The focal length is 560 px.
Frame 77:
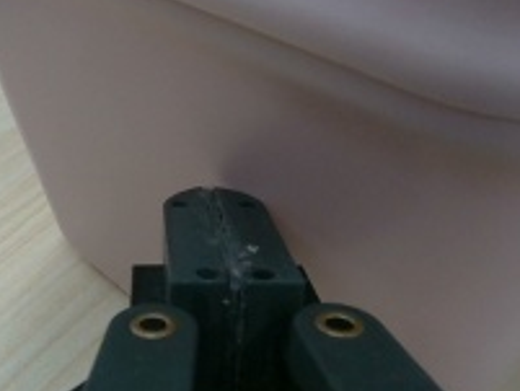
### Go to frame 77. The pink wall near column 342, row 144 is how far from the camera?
Around 81 mm.

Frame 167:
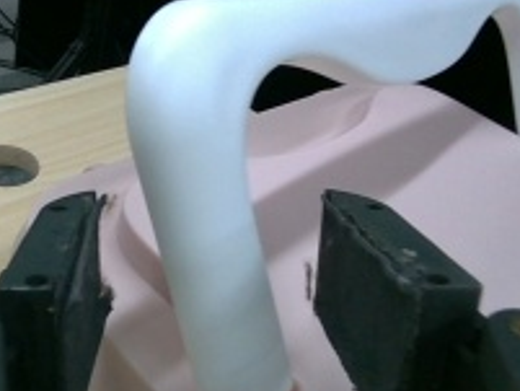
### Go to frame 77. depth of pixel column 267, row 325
Maybe 80 mm.

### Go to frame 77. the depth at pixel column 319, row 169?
87 mm or so.

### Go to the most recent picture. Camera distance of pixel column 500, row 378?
About 68 mm from the camera.

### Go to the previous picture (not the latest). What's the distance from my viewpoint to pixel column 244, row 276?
About 80 mm.

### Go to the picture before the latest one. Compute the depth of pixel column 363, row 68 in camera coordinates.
Approximately 71 mm.

